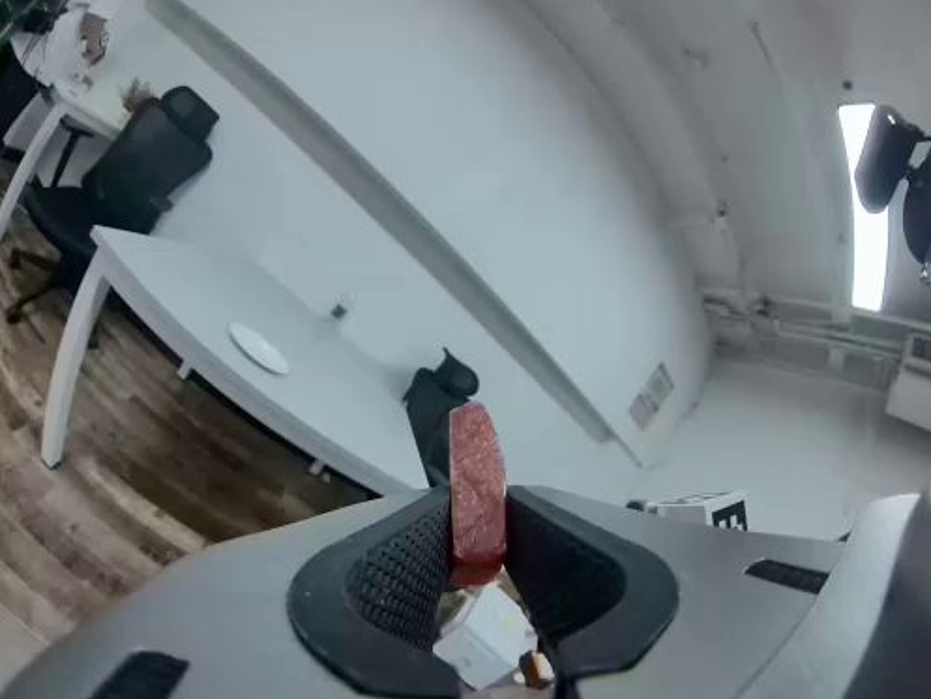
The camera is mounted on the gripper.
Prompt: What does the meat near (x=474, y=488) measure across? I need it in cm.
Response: 2.1

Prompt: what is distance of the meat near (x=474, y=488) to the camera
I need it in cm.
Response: 10.1

